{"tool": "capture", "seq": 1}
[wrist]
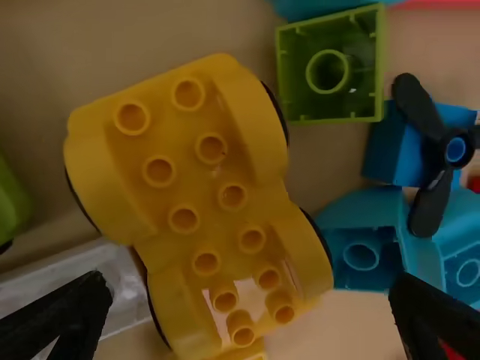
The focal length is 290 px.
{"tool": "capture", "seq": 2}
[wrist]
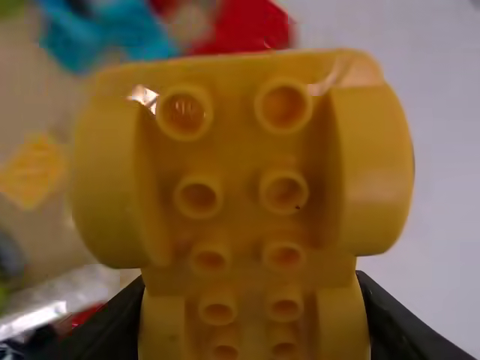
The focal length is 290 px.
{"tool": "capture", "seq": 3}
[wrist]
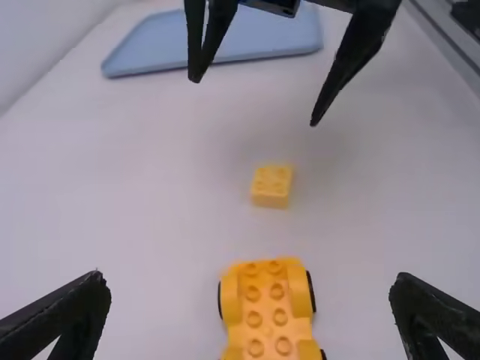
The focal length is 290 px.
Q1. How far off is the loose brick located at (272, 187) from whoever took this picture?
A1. about 25 centimetres

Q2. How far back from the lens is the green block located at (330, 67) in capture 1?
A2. about 10 centimetres

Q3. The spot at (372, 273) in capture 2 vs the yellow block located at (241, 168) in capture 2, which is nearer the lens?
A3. the yellow block located at (241, 168) in capture 2

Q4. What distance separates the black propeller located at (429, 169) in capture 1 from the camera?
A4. about 11 centimetres

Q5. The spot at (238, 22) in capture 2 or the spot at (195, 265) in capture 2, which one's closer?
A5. the spot at (195, 265) in capture 2

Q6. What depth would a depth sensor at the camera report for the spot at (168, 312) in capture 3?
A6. about 21 centimetres

